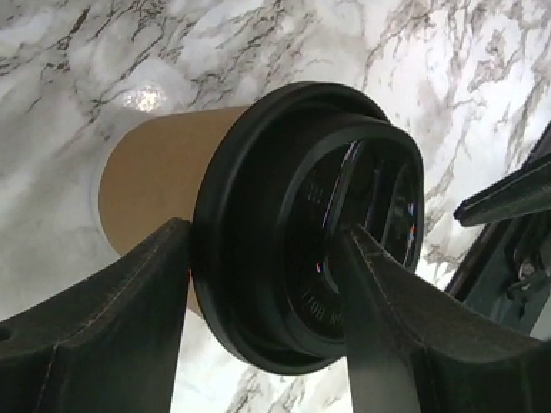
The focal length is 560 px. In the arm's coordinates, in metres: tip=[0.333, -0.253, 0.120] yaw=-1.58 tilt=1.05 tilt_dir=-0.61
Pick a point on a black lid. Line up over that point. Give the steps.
Black lid: at (313, 162)
Going straight down, the gripper lands at: (262, 231)
Gap right in the picture ≈ 0.008 m
Gap up in the picture ≈ 0.018 m
Picture right, in the arm's axes = (cos(yaw), sin(yaw)) = (cos(-1.58), sin(-1.58)) = (-0.009, -1.000)
Picture up, in the arm's axes = (-sin(yaw), cos(yaw)) = (1.000, -0.009)
Move = gap right · picture right + gap up · picture up = 0.008 · (-0.009, -1.000) + 0.018 · (1.000, -0.009) = (0.018, -0.008) m
New position = tip + move = (0.333, -0.253) + (0.018, -0.008) = (0.351, -0.261) m
Distance to move = √(0.018² + (-0.008)²) = 0.01970 m
Lined up before the move (within 0.02 m)? 0.01970 < 0.02, so yes
